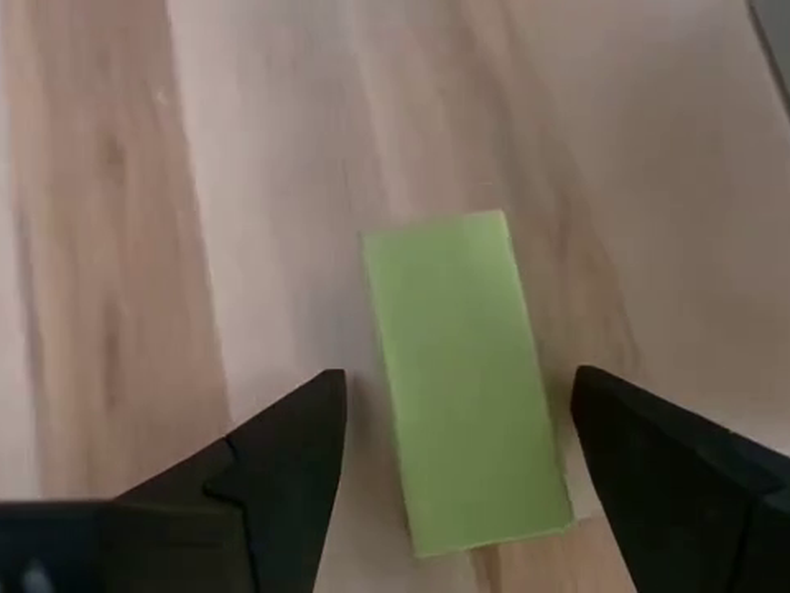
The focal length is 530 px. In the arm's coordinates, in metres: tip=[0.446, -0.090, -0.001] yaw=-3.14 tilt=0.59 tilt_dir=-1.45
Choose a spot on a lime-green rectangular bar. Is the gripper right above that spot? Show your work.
Lime-green rectangular bar: at (460, 379)
Going straight down, the gripper lands at: (468, 388)
Error right in the picture ≈ -0.001 m
Error up in the picture ≈ 0.001 m
Picture right, in the arm's axes = (cos(yaw), sin(yaw)) = (cos(-3.14), sin(-3.14)) = (-1.000, -0.002)
Picture up, in the arm's axes = (-sin(yaw), cos(yaw)) = (0.002, -1.000)
Move = error right · picture right + error up · picture up = -0.001 · (-1.000, -0.002) + 0.001 · (0.002, -1.000) = (0.001, -0.001) m
New position = tip + move = (0.446, -0.090) + (0.001, -0.001) = (0.447, -0.091) m
Distance to move = √(0.001² + (-0.001)²) = 0.001 m
Lined up (within 0.02 m)? 0.001 < 0.02, so yes
